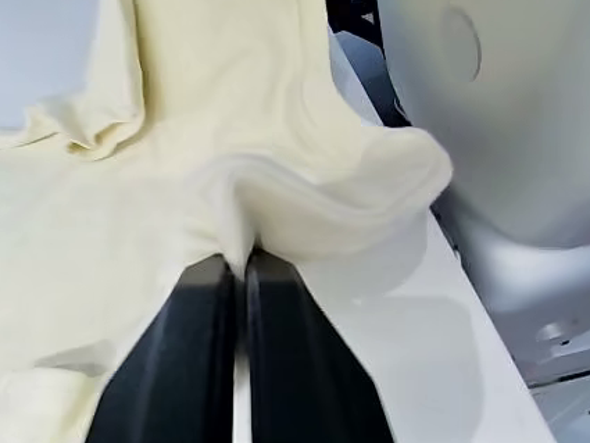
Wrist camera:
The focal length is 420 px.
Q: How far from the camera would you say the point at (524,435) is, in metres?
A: 0.148 metres
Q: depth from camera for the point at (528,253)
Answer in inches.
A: 8.9 inches
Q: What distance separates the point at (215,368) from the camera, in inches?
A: 2.4 inches
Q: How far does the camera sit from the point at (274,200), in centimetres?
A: 9.3 centimetres
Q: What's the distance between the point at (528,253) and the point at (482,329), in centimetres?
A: 7.2 centimetres
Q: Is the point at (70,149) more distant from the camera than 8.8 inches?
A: yes
